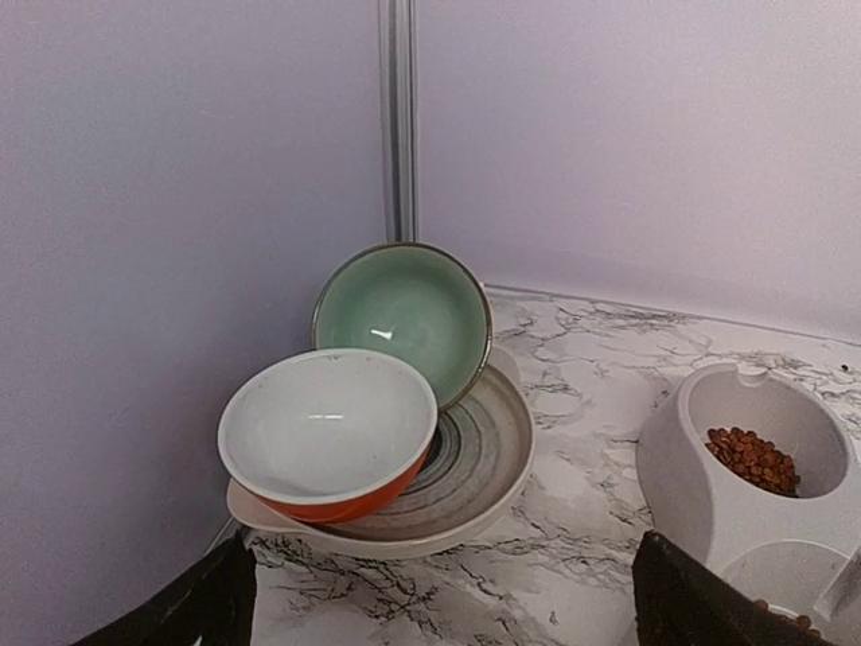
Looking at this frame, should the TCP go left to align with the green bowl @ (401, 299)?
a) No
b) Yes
b
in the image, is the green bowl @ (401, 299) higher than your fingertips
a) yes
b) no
a
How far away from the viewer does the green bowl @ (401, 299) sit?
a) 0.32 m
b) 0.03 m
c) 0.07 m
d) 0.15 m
a
